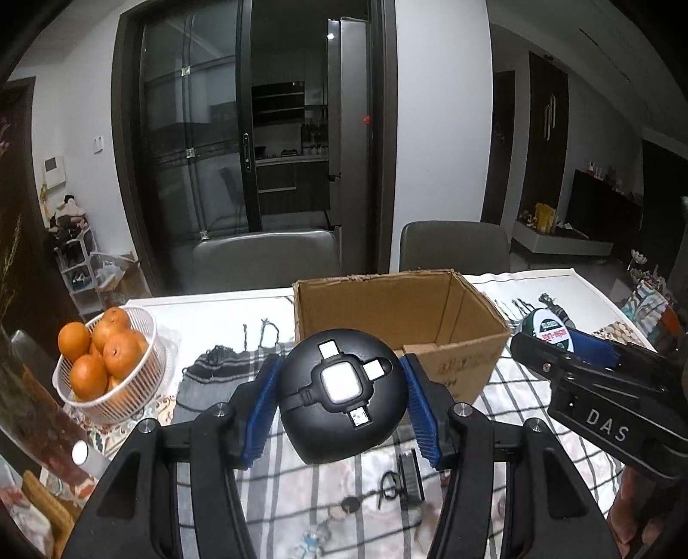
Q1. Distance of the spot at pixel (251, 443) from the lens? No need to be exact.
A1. Roughly 7 centimetres from the viewpoint.

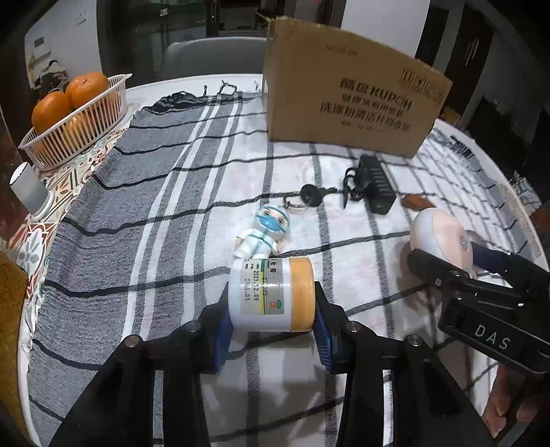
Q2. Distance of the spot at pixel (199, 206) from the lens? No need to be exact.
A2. Roughly 17 centimetres from the viewpoint.

